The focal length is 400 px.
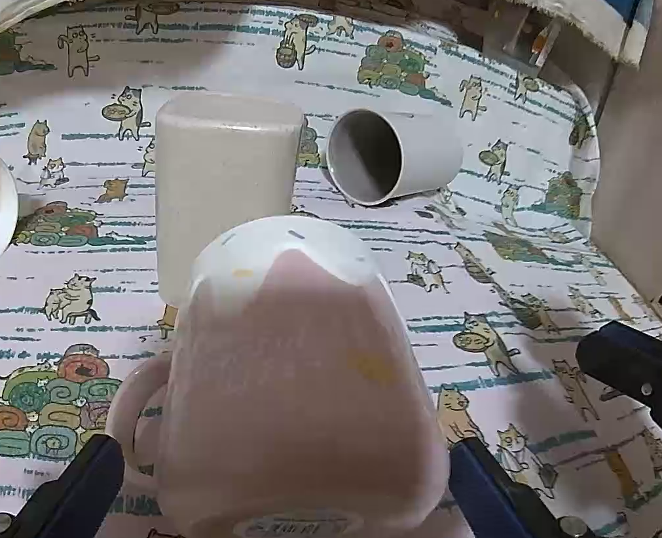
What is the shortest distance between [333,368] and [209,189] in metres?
0.105

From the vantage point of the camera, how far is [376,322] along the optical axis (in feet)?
0.352

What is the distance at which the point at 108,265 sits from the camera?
0.715 feet

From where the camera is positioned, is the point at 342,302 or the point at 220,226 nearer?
the point at 342,302

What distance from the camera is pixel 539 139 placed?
17.32 inches

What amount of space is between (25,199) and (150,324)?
0.189 m

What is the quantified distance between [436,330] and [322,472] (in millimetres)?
167

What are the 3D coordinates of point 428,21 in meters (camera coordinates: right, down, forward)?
(0.132, -0.319, 0.437)

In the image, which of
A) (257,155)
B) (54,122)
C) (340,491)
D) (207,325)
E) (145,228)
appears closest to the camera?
(340,491)

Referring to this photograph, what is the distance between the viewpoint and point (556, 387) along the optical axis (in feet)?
0.714

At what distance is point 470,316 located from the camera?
0.251 metres

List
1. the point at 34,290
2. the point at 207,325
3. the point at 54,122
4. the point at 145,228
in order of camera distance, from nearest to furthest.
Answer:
the point at 207,325, the point at 34,290, the point at 145,228, the point at 54,122

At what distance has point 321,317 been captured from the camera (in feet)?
0.339

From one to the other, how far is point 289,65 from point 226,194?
23.4 cm

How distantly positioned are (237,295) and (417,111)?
356 millimetres

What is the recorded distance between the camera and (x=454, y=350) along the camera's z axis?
0.222 meters

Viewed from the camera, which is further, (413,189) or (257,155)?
(413,189)

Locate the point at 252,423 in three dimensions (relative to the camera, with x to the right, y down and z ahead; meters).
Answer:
(-0.017, 0.034, 0.082)

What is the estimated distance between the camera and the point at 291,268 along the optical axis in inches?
4.48

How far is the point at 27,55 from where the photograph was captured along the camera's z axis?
25.1 centimetres

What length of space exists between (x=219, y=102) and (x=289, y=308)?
11.7cm

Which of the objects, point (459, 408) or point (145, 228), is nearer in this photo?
point (459, 408)

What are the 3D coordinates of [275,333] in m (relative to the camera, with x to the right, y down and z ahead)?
(-0.014, 0.016, 0.098)
